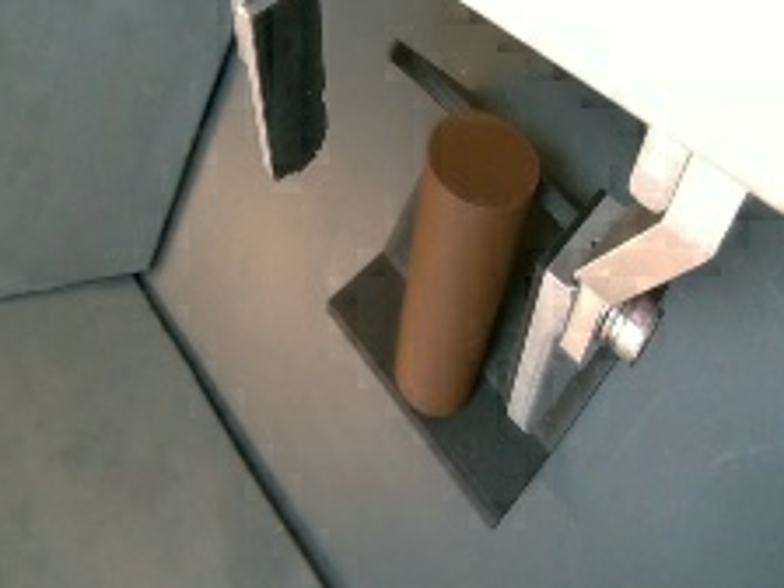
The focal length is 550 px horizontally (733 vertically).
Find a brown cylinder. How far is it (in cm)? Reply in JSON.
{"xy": [481, 180], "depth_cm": 18.7}
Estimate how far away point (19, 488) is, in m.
0.364
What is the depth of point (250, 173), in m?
0.357
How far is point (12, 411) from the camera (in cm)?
38.3
